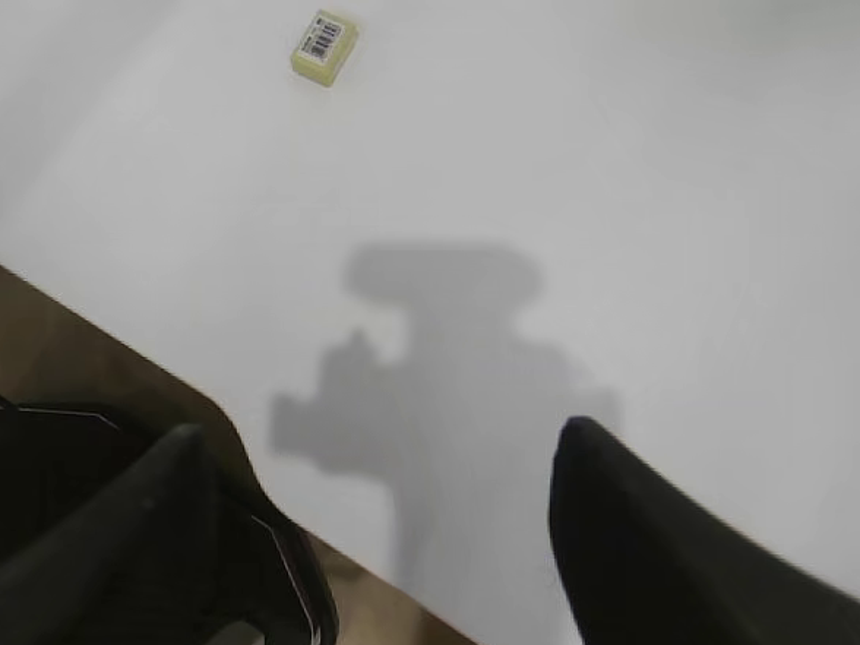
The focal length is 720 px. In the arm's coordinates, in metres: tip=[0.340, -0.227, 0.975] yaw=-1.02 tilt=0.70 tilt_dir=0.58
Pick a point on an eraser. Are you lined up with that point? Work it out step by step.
Eraser: at (322, 44)
Where the gripper would land if lowered vertically: (391, 505)
Error right in the image ≈ -0.031 m
Error up in the image ≈ 0.216 m
Image right, in the arm's axes = (cos(yaw), sin(yaw)) = (cos(-1.02), sin(-1.02)) = (0.523, -0.852)
Image up, in the arm's axes = (-sin(yaw), cos(yaw)) = (0.852, 0.523)
Move = error right × image right + error up × image up = -0.031 × (0.523, -0.852) + 0.216 × (0.852, 0.523) = (0.168, 0.139) m
New position = tip + move = (0.340, -0.227) + (0.168, 0.139) = (0.508, -0.088) m
Distance to move = √(0.168² + 0.139²) = 0.218 m
Lined up (within 0.02 m)? 0.218 ≥ 0.02, so no
